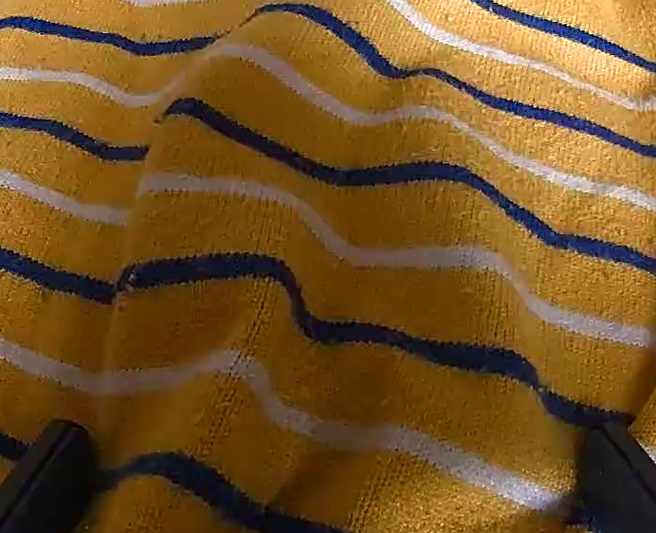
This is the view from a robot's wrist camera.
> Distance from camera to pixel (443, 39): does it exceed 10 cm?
Yes.
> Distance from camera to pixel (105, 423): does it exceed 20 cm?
No.
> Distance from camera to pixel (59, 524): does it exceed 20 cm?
No.
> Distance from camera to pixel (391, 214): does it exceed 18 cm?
No.
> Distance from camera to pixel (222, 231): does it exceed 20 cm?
No.
